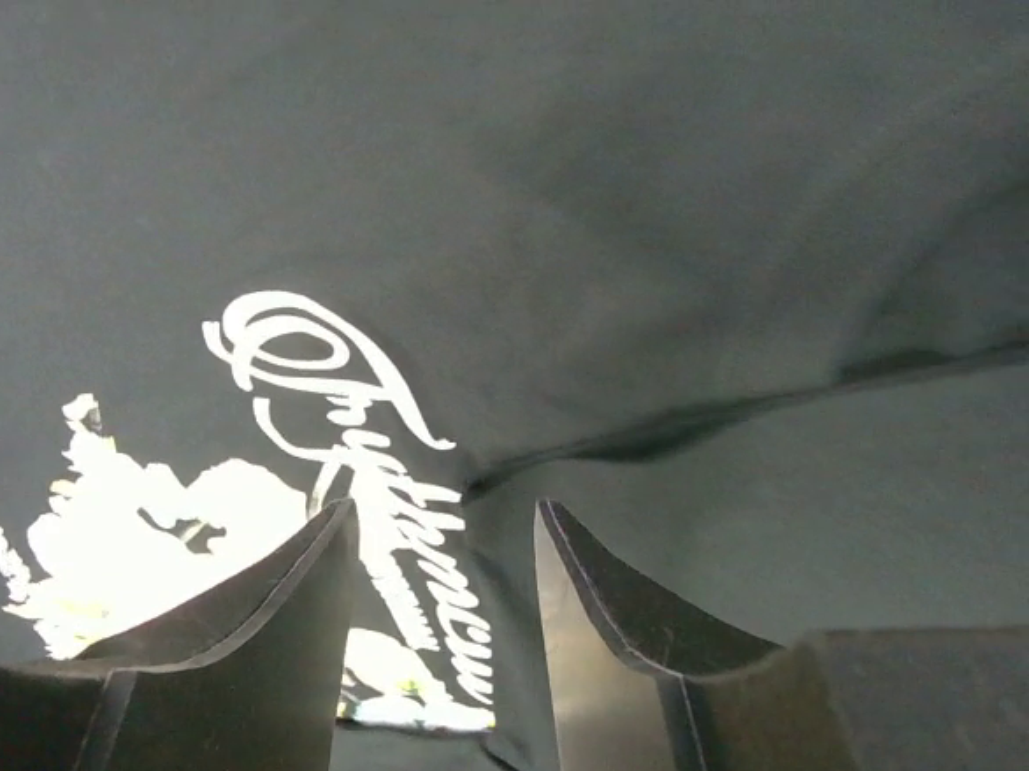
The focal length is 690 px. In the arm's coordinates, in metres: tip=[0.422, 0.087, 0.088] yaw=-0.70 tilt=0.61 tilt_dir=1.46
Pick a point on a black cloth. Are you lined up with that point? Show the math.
Black cloth: pixel (680, 259)
Going straight down, the gripper lands at: (538, 405)
Offset right in the image ≈ 0.039 m
Offset up in the image ≈ 0.046 m
Image right, in the arm's axes = (cos(yaw), sin(yaw)) = (cos(-0.70), sin(-0.70)) = (0.765, -0.644)
Image up, in the arm's axes = (-sin(yaw), cos(yaw)) = (0.644, 0.765)
Move = offset right * image right + offset up * image up = 0.039 * (0.765, -0.644) + 0.046 * (0.644, 0.765) = (0.059, 0.010) m
New position = tip + move = (0.422, 0.087) + (0.059, 0.010) = (0.481, 0.097) m
Length of the move = sqrt(0.059^2 + 0.010^2) = 0.060 m
Lined up (within 0.02 m)? 0.060 >= 0.02, so no
